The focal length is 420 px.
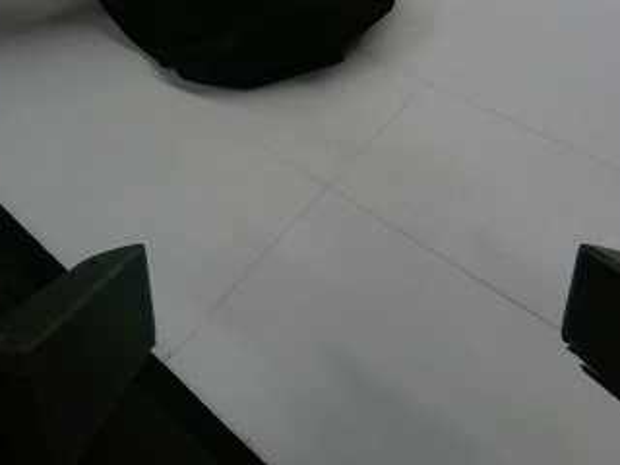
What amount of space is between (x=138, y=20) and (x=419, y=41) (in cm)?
17.5

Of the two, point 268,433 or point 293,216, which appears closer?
point 268,433

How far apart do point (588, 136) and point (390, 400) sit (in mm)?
171

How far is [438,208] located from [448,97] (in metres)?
0.07

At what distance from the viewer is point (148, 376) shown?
173 mm

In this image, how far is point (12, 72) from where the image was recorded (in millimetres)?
272

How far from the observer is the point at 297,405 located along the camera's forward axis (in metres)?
0.16

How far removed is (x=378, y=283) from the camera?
0.18 m

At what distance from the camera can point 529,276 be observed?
181 mm

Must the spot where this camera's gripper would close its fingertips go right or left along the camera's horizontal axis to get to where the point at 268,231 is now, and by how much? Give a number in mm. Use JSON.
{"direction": "left", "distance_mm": 31}

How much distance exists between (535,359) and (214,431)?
5.07 inches

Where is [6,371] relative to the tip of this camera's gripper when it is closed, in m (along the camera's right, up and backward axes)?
(-0.050, -0.012, 0.057)

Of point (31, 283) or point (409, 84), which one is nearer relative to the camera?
point (31, 283)

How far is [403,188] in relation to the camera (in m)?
0.21

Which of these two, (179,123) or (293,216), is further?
(179,123)

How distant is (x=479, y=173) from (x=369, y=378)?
0.12 m

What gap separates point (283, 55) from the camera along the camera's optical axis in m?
0.22

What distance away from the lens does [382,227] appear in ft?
0.65

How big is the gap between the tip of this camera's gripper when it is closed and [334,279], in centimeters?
7.7

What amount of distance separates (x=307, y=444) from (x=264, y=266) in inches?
2.99

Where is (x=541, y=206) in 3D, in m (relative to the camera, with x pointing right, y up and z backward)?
(0.110, 0.012, -0.198)

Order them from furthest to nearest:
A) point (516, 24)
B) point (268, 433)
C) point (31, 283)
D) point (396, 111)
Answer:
point (516, 24) > point (396, 111) > point (31, 283) > point (268, 433)

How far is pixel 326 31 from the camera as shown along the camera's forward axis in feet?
0.70

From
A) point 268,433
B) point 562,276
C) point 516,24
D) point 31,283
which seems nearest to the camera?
point 268,433

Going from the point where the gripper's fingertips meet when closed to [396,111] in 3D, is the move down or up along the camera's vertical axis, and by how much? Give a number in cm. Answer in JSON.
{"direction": "up", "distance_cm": 7.4}

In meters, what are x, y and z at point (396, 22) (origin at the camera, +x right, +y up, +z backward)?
(0.056, 0.137, -0.272)

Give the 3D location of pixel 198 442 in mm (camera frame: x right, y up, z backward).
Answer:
(-42, -80, -161)
